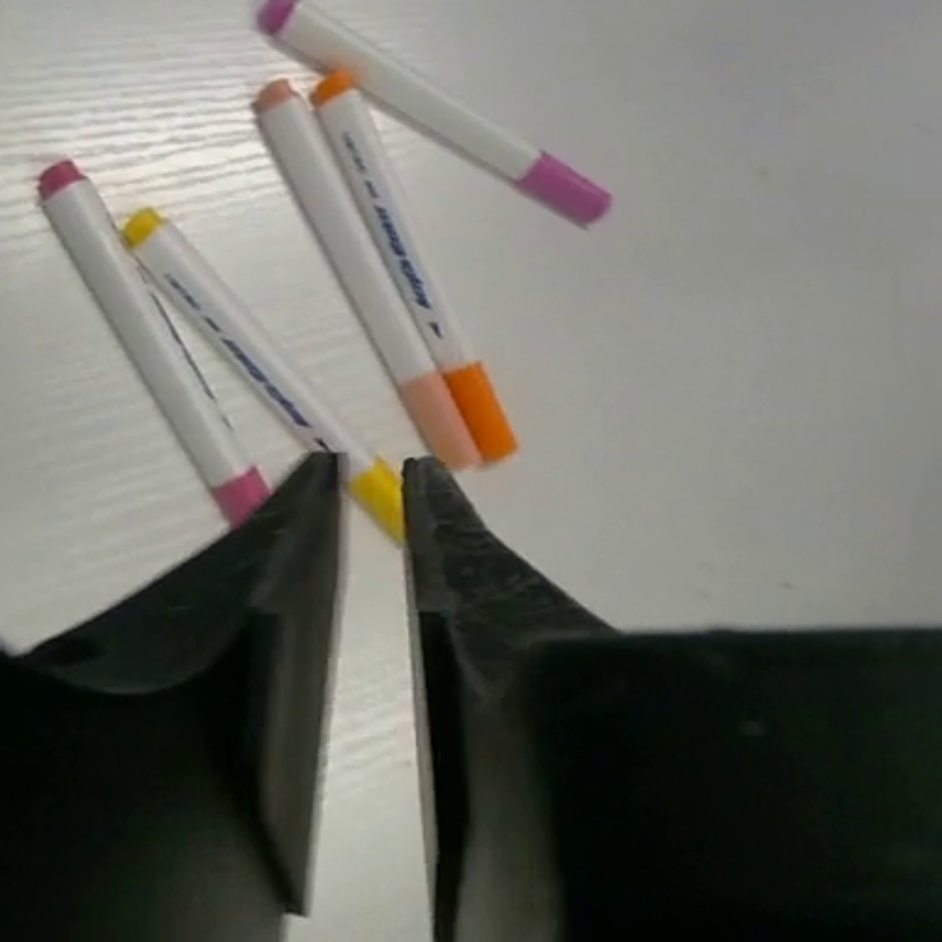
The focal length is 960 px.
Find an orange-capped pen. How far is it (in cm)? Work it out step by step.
Location: (343, 116)
Edges: (328, 79), (498, 459)
Apparent span = sqrt((498 - 328)^2 + (459 - 79)^2) = 416 px
True span: about 12.0 cm
Depth = focal length * true span / apparent span = 960 * 12.0 / 416 = 27.7 cm
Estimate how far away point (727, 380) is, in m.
0.330
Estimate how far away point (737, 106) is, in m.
0.342
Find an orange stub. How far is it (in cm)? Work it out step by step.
Location: (471, 385)
Edges: (462, 368), (503, 459)
Apparent span = sqrt((503 - 462)^2 + (459 - 368)^2) = 100 px
True span: about 3.0 cm
Depth = focal length * true span / apparent span = 960 * 3.0 / 100 = 28.8 cm
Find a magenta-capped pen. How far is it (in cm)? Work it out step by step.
Location: (285, 18)
Edges: (262, 3), (603, 215)
Apparent span = sqrt((603 - 262)^2 + (215 - 3)^2) = 402 px
True span: about 12.2 cm
Depth = focal length * true span / apparent span = 960 * 12.2 / 402 = 29.1 cm
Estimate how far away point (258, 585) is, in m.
0.092
